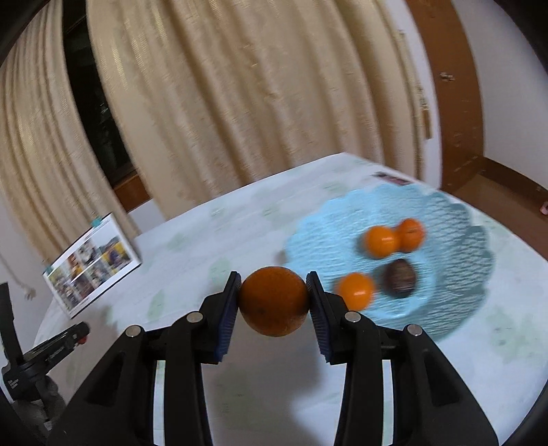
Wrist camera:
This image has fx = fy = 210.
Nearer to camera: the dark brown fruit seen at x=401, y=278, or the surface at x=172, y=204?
The dark brown fruit seen at x=401, y=278.
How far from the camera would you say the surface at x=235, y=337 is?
205 millimetres.
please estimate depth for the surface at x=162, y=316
262 millimetres.
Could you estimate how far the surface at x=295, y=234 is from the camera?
230 millimetres.
